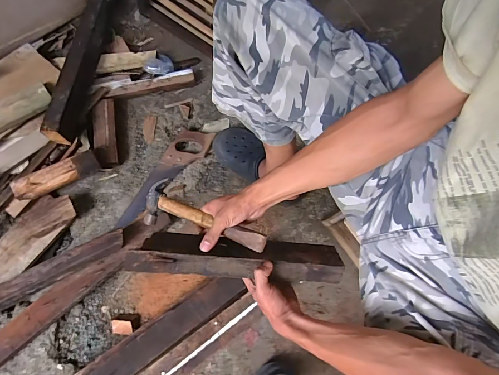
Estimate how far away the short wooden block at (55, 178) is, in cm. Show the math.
Edge pixels: (13, 195), (97, 159)
Physical size across the line of sight ~ 22.2 cm
Size in pixels = sqrt((97 - 13)**2 + (195 - 159)**2) = 91 px
Focal length ~ 320 px
Distance = focal length * physical size / size in pixels = 320 * 22.2 / 91 = 78.1 cm
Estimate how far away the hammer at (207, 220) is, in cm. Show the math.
Edge pixels: (145, 206), (266, 237)
Physical size across the line of sight ~ 21.8 cm
Size in pixels = sqrt((266 - 145)**2 + (237 - 206)**2) = 125 px
Distance = focal length * physical size / size in pixels = 320 * 21.8 / 125 = 55.8 cm
